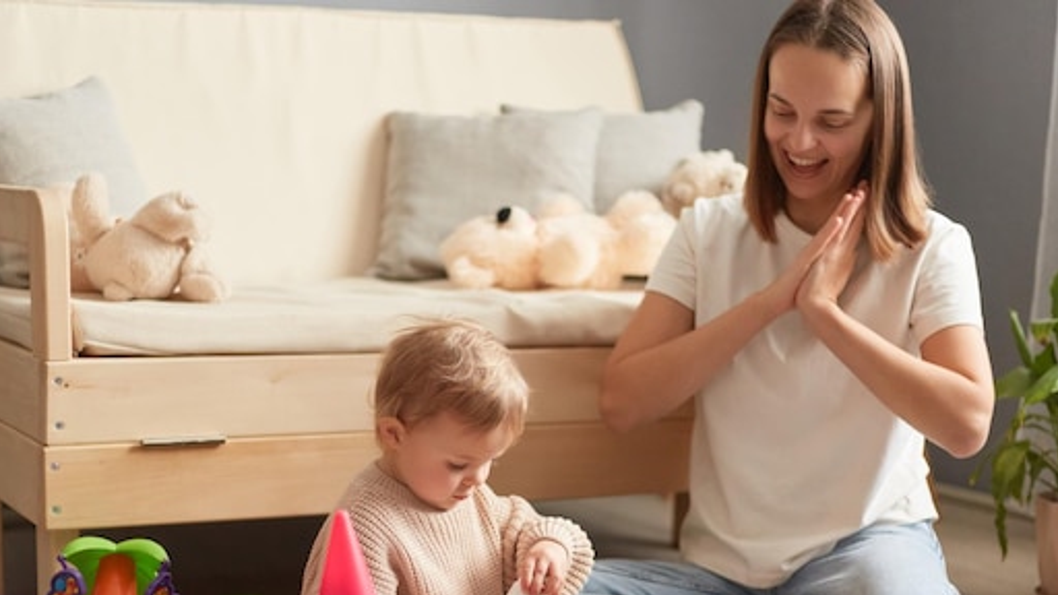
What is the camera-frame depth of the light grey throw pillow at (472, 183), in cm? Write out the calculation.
Opposite edges: (383, 193), (593, 193)
Actual size across the view ≈ 35.0 cm
Size in the image = 593 - 383 = 210 px
Focal length ≈ 1560 px
Depth = focal length · actual size / size in the image = 1560 · 35.0 / 210 = 260.0 cm
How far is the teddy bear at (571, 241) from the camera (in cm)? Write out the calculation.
Opposite edges: (442, 242), (668, 238)
Actual size across the view ≈ 34.6 cm
Size in the image = √((668 - 442)² + (242 - 238)²) = 226 px
Depth = focal length · actual size / size in the image = 1560 · 34.6 / 226 = 238.8 cm
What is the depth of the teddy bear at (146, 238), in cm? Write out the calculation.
Opposite edges: (71, 286), (225, 287)
Actual size across the view ≈ 19.6 cm
Size in the image = √((225 - 71)² + (287 - 286)²) = 154 px
Depth = focal length · actual size / size in the image = 1560 · 19.6 / 154 = 198.5 cm
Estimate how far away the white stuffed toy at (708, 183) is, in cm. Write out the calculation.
Opposite edges: (660, 200), (745, 165)
Actual size across the view ≈ 15.0 cm
Size in the image = √((745 - 660)² + (200 - 165)²) = 92 px
Depth = focal length · actual size / size in the image = 1560 · 15.0 / 92 = 254.3 cm
